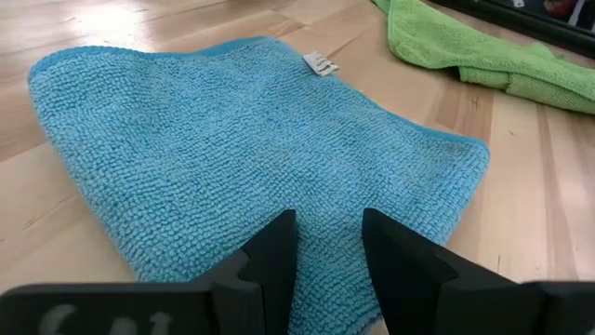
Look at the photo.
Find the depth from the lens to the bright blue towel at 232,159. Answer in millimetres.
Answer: 129 mm
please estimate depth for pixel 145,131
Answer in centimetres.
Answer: 12.3 cm
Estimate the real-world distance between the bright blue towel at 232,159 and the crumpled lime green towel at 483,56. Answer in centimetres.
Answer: 25.5 cm
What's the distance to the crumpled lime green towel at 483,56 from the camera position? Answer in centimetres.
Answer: 26.5 cm
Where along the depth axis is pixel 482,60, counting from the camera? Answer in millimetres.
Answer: 254 mm
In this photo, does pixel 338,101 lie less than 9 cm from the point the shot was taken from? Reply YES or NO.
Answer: NO
